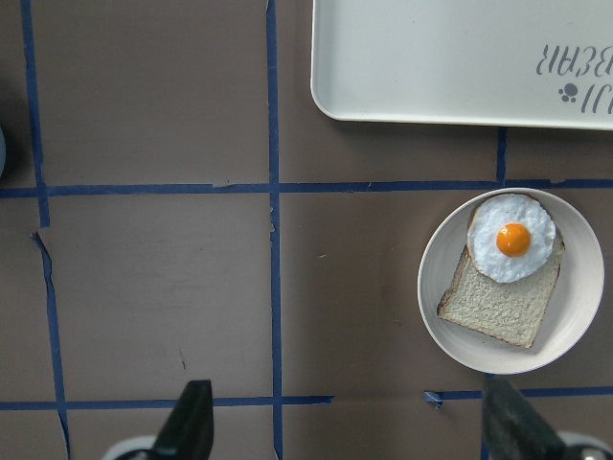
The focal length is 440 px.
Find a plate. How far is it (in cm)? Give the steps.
Location: (573, 304)
Edge pixels: (510, 188), (510, 373)
Size in pixels = 373 - 188 = 185 px
True size: about 19.7 cm
Depth = focal length * true size / size in pixels = 440 * 19.7 / 185 = 46.9 cm
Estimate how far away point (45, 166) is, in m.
0.455
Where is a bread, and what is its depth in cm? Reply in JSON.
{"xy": [503, 310], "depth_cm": 47.1}
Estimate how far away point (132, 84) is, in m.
0.447
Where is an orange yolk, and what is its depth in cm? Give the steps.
Location: (513, 235)
Edge pixels: (496, 240), (530, 240)
Size in pixels = 530 - 496 = 34 px
True size: about 3.3 cm
Depth = focal length * true size / size in pixels = 440 * 3.3 / 34 = 42.7 cm
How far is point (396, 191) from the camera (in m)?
0.469
